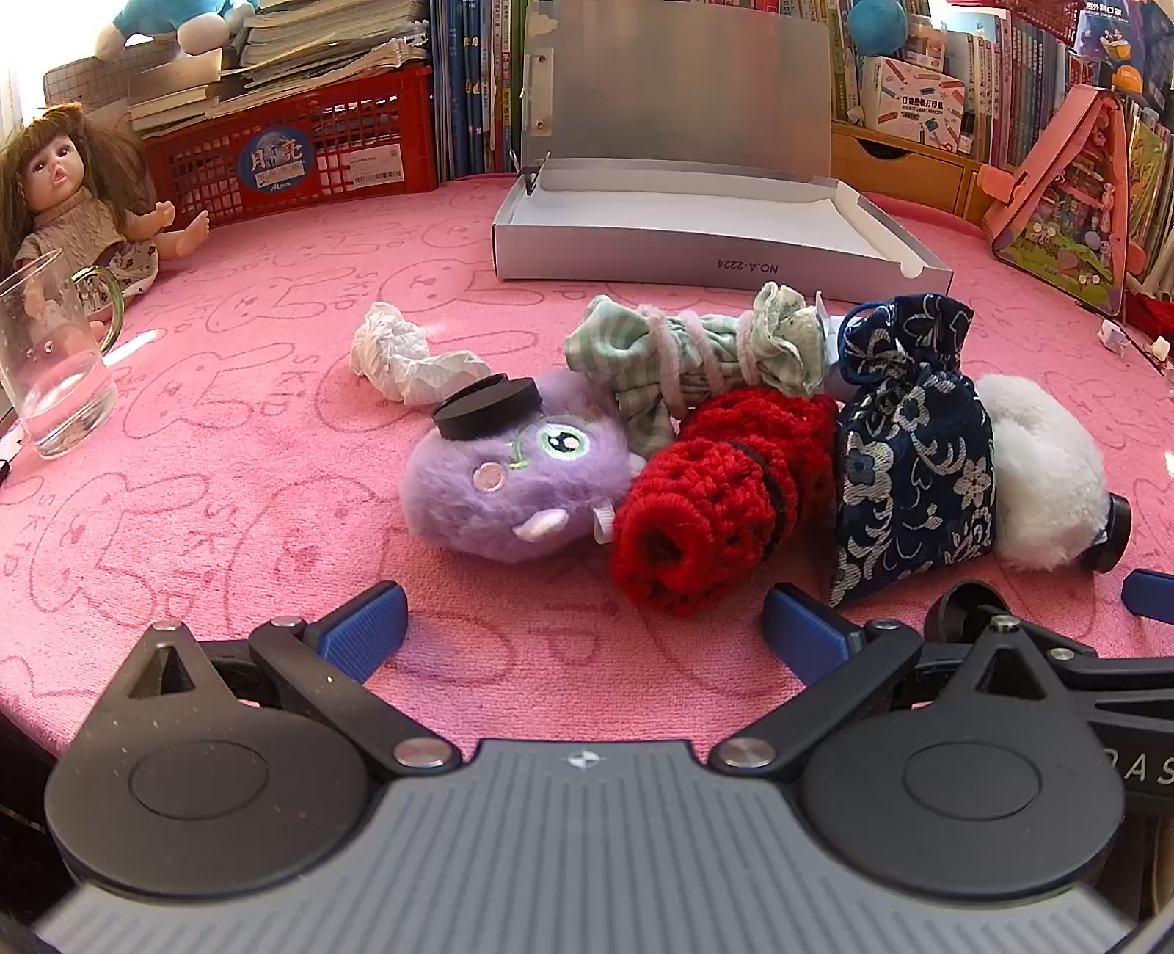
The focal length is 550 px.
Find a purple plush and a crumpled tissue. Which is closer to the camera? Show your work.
Purple plush: at (514, 478), depth: about 14.7 cm
Crumpled tissue: at (404, 360), depth: about 21.8 cm
Comparison: 14.7 < 21.8
Answer: purple plush
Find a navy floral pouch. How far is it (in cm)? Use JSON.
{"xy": [910, 456], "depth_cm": 14.2}
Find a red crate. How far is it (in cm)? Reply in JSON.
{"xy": [294, 140], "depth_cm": 46.1}
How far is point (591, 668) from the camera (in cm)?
14.1
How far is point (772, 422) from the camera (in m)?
0.150
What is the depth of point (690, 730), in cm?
12.9
